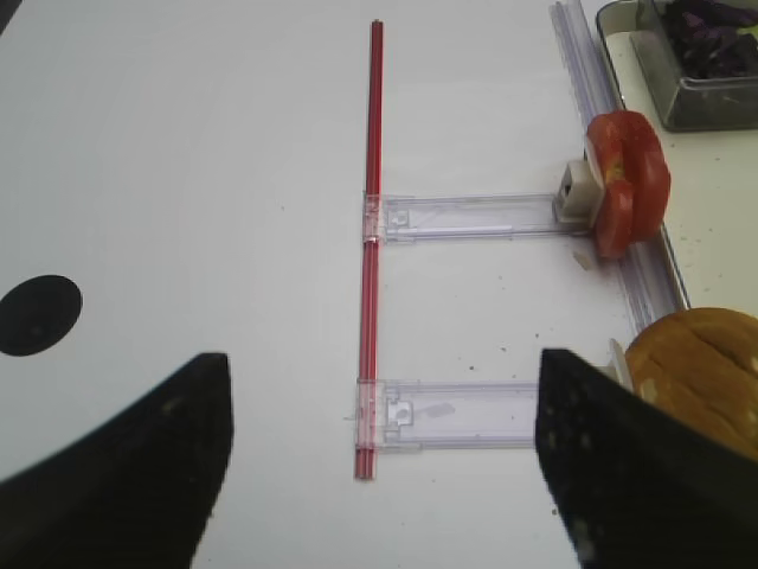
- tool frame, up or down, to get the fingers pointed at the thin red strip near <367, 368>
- Down
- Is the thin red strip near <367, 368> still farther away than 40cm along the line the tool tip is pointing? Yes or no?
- No
